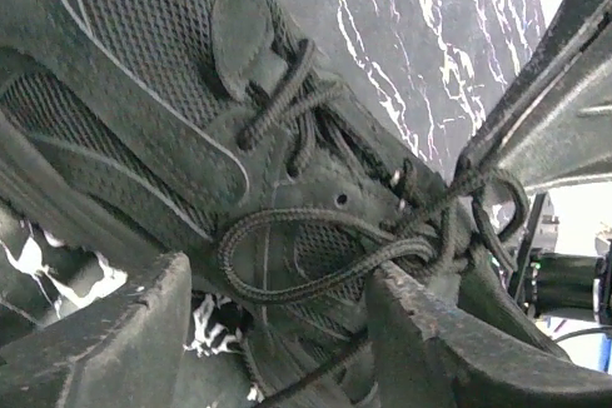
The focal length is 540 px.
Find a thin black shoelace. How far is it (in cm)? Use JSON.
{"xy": [427, 253], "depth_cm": 15.8}
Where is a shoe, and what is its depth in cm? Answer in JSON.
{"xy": [162, 122], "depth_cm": 12.7}
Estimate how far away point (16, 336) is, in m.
0.160
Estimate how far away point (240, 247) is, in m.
0.146
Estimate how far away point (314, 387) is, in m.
0.199
